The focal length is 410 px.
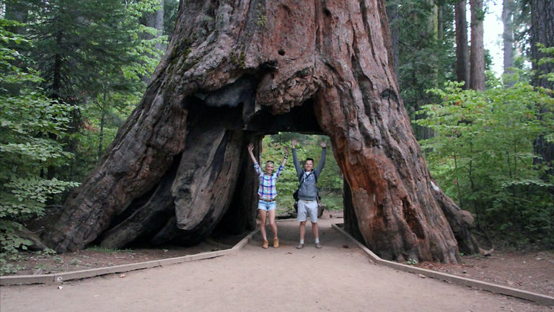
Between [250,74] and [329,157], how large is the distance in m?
14.4

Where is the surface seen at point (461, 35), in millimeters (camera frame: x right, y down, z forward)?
(8662, -5662, 19062)

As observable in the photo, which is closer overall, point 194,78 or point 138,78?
point 194,78

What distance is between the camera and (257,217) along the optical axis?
16844mm

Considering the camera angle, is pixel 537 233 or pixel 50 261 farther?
pixel 537 233

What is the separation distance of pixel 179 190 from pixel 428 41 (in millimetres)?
16449

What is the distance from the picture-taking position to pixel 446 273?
717 centimetres

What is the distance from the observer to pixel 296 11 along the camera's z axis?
29.3 feet

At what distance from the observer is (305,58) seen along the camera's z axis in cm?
880

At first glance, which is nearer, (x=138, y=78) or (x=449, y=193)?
(x=449, y=193)

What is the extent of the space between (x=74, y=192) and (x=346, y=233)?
701cm

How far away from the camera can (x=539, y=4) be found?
11047 millimetres

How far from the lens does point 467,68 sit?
19000mm

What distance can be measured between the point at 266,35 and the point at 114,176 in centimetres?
447

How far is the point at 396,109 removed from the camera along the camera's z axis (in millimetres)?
9297

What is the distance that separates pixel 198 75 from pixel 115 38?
4817 millimetres

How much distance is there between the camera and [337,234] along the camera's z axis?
11.9 metres

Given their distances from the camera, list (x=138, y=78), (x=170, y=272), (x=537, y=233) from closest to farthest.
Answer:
(x=170, y=272) → (x=537, y=233) → (x=138, y=78)

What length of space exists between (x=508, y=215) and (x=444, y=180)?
1.98m

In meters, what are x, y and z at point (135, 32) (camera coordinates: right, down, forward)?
(-5.47, -4.76, 15.66)

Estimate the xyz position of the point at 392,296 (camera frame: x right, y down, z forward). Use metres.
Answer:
(1.63, 1.98, 5.71)

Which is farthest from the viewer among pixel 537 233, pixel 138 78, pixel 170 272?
pixel 138 78

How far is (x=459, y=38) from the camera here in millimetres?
19031
